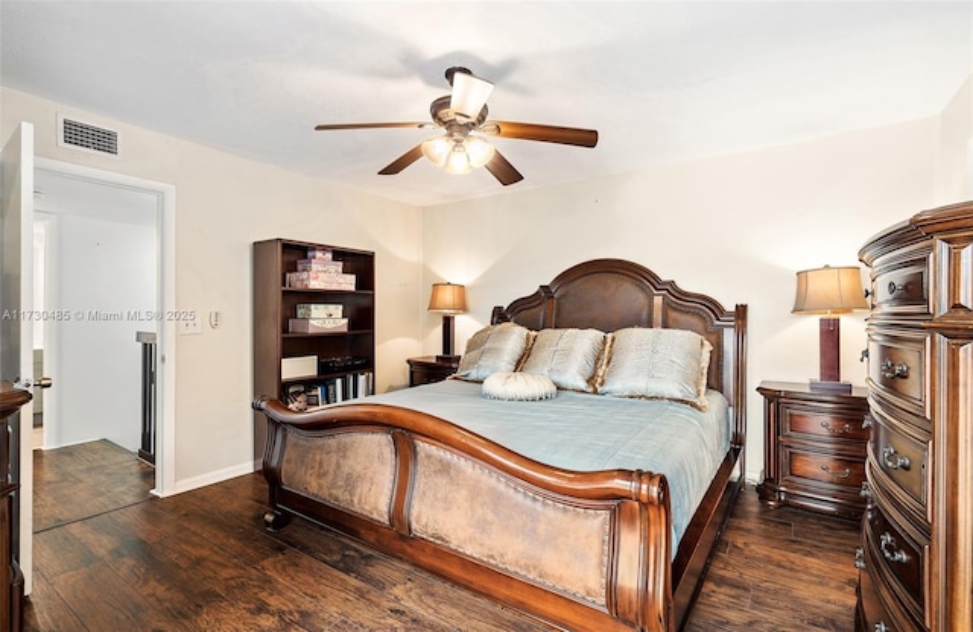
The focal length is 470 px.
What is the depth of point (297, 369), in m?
3.71
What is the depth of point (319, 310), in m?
3.85
